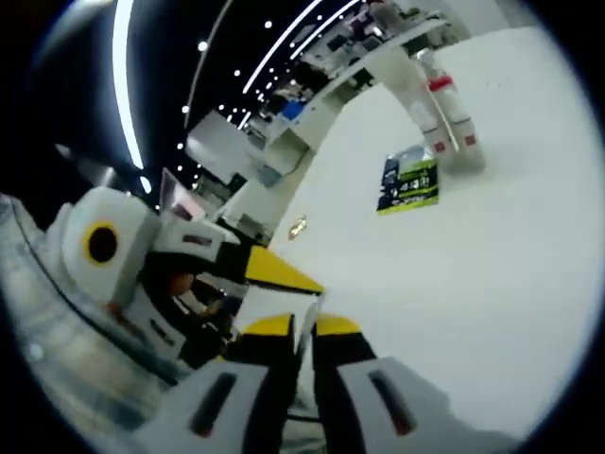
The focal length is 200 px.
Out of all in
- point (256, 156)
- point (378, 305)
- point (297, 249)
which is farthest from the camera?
point (256, 156)

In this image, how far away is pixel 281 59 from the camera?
4.199m

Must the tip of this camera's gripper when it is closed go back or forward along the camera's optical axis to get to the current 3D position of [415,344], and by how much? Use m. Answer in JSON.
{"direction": "forward", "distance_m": 0.030}

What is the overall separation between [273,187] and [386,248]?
4093 millimetres

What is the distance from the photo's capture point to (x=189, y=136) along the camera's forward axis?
12.248ft

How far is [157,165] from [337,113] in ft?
13.248

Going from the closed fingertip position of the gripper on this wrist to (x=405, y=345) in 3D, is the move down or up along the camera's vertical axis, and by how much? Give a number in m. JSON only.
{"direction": "down", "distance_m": 0.076}

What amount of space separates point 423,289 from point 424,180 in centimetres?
17.6

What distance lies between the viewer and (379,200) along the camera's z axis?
337mm

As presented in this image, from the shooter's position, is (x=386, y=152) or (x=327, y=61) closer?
(x=386, y=152)

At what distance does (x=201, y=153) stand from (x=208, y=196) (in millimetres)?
1512

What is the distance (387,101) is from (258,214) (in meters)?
1.723

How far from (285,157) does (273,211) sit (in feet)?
6.000

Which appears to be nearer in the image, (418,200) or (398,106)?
(418,200)

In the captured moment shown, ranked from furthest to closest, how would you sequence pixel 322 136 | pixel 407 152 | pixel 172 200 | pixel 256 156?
pixel 256 156 → pixel 322 136 → pixel 172 200 → pixel 407 152

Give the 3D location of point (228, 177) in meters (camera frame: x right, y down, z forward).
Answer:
(-1.830, -1.188, 4.545)

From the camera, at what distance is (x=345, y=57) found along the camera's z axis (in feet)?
12.120

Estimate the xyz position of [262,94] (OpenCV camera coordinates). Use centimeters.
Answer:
(-116.2, -378.0, 471.7)

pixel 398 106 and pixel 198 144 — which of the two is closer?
pixel 398 106

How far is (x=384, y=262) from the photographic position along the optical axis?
0.266 metres

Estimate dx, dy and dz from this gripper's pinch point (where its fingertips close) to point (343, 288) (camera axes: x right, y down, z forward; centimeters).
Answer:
(5.2, 4.3, 16.5)

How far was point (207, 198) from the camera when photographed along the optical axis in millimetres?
5325

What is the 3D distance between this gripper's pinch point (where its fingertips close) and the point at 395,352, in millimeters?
131

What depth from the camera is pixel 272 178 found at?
4.287 meters

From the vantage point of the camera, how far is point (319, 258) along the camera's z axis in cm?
38.4

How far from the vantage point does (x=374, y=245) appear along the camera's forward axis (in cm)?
29.6

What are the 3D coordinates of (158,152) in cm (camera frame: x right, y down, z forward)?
(-314.6, -158.9, 326.6)
